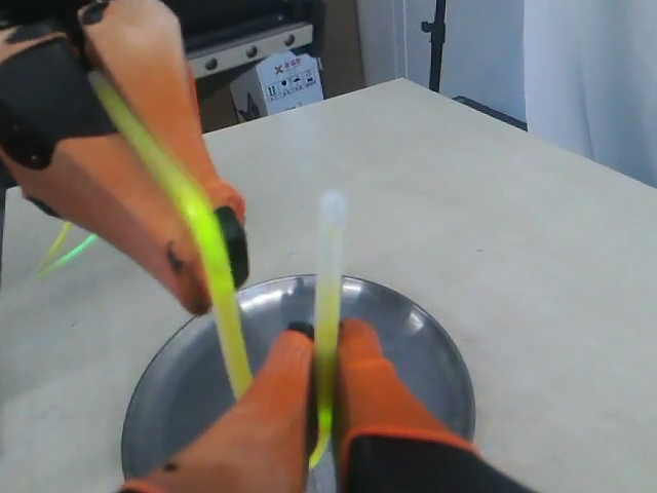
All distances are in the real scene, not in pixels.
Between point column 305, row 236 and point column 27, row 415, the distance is 31.3 cm.
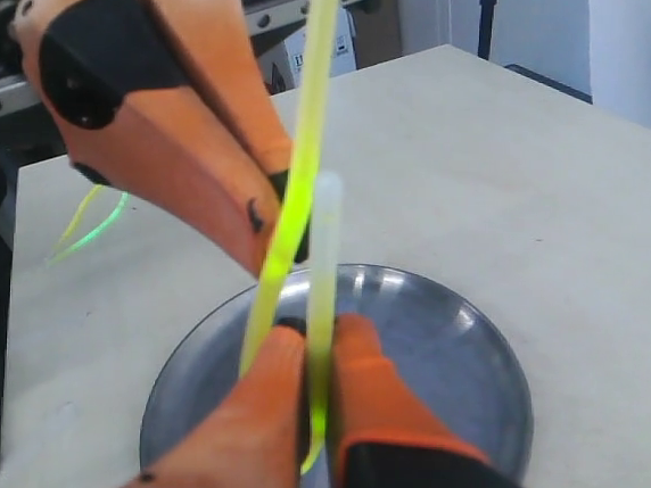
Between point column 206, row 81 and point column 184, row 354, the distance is 34.0 cm.
